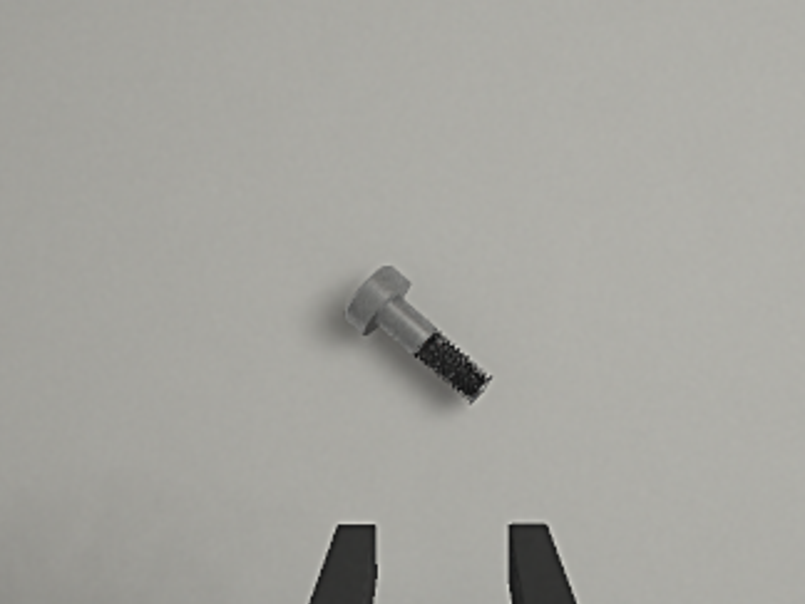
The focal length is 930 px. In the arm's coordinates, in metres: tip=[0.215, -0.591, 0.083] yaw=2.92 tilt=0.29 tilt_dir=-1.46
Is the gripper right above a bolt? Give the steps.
Bolt: at (413, 331)
Where the gripper would land: (483, 482)
Gap right in the image ≈ -0.020 m
Gap up in the image ≈ 0.049 m
Image right, in the arm's axes = (cos(yaw), sin(yaw)) = (cos(2.92), sin(2.92)) = (-0.976, 0.220)
Image up, in the arm's axes = (-sin(yaw), cos(yaw)) = (-0.220, -0.976)
Move = gap right × image right + gap up × image up = -0.020 × (-0.976, 0.220) + 0.049 × (-0.220, -0.976) = (0.009, -0.052) m
New position = tip + move = (0.215, -0.591) + (0.009, -0.052) = (0.224, -0.643) m
Distance to move = √(0.009² + (-0.052)²) = 0.053 m
Lined up (within 0.02 m)? 0.053 ≥ 0.02, so no
